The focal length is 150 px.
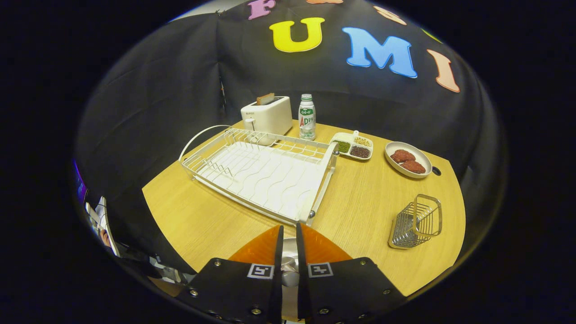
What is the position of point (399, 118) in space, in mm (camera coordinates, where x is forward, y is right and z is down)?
(541, 528, -277)

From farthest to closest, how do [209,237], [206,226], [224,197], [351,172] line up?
[351,172] → [224,197] → [206,226] → [209,237]

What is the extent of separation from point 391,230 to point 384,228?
20mm

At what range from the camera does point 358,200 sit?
1.055 feet

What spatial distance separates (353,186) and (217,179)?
14.83 inches

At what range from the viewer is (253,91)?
29.65 inches

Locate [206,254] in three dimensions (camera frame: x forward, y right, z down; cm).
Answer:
(21.5, -17.7, 20.6)

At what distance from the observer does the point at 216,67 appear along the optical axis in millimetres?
608

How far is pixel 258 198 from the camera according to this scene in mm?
335

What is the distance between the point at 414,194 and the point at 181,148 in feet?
3.429

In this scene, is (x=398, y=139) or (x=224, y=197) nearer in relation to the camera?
(x=224, y=197)

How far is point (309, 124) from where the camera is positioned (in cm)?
50.0

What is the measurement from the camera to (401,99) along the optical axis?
0.472 meters

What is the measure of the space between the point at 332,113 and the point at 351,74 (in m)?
0.265

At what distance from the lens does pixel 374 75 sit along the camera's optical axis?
461 mm

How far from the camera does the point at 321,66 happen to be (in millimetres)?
531

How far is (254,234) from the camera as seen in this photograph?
0.869ft

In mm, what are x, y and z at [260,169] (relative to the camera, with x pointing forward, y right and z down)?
(414, -89, 6)

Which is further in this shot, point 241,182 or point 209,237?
point 241,182

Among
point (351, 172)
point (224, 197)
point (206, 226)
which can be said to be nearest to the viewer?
point (206, 226)

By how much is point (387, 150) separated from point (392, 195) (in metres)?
0.229

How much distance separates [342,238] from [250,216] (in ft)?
0.663

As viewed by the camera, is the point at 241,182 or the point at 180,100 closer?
the point at 241,182
